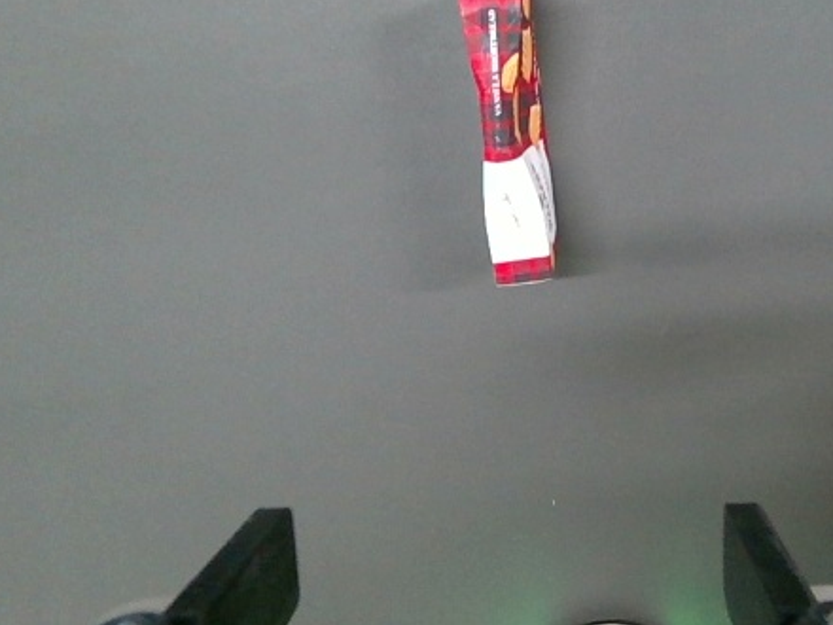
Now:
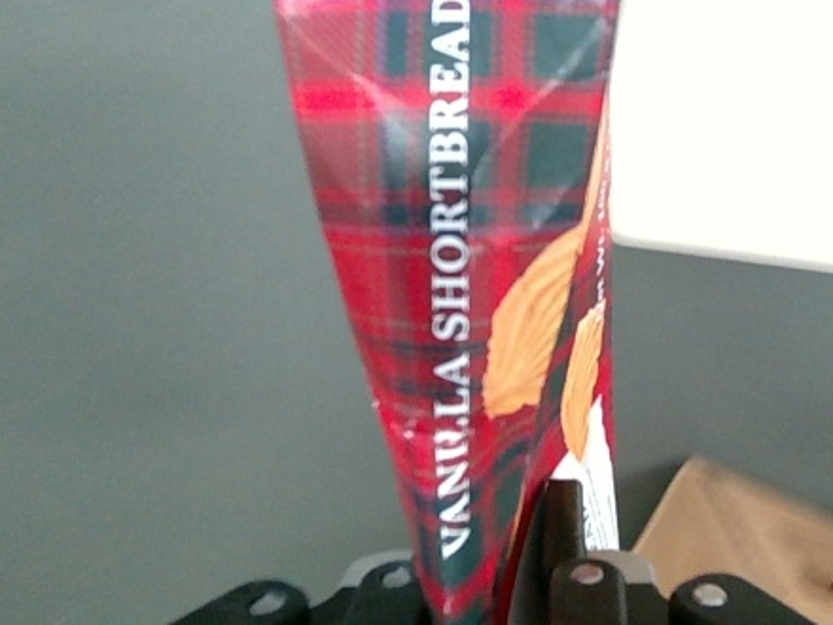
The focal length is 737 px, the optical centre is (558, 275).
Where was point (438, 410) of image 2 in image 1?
moved
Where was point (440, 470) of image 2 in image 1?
moved
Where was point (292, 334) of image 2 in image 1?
[726, 222]
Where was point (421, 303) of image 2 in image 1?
moved
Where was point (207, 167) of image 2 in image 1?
[648, 92]
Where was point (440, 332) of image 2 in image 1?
moved
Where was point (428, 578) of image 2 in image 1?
on the gripper
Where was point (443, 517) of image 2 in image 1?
moved
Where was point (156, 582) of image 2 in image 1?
[630, 458]
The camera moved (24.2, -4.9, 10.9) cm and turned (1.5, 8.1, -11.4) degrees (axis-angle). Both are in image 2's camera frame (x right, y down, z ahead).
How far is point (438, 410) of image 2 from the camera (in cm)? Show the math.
Match in image 1: it moved, so can't triangulate
Estimated depth ≈ 9.0 cm
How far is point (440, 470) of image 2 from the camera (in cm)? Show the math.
Match in image 1: it moved, so can't triangulate
Estimated depth ≈ 9.3 cm
